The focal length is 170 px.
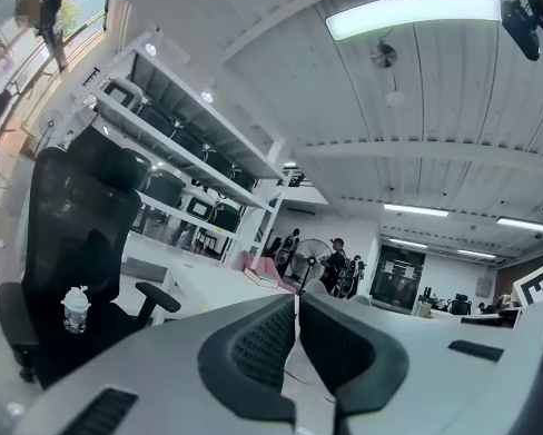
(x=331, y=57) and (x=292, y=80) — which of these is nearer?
(x=331, y=57)

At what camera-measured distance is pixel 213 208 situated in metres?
1.69

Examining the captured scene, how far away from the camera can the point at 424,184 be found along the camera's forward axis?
2465mm

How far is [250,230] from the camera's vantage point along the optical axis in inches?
98.68

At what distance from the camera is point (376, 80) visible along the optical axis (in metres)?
1.34

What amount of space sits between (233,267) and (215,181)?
1.22 m

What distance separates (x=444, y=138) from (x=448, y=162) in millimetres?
549

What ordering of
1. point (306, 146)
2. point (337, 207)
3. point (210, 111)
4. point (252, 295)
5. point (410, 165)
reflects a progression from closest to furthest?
point (252, 295) < point (210, 111) < point (410, 165) < point (306, 146) < point (337, 207)

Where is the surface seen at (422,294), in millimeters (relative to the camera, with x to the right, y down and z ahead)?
(5671, 3067, 4671)

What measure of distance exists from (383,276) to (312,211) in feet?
12.96

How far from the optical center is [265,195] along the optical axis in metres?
2.64

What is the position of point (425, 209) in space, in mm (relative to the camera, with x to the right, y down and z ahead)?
(2926, -132, 2449)

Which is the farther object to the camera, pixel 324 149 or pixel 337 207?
pixel 337 207

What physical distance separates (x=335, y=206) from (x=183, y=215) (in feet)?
14.18

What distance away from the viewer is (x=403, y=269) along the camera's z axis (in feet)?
17.56

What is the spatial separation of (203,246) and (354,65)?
5.34m

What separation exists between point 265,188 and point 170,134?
1583mm

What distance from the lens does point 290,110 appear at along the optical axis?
239.0cm

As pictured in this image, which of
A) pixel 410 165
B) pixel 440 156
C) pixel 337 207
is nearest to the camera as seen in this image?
pixel 440 156

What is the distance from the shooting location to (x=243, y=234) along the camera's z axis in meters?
2.47

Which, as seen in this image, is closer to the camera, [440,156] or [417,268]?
[440,156]

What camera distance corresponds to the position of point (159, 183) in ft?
4.21

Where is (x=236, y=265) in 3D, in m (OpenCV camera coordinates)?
(-0.508, 0.683, 2.385)
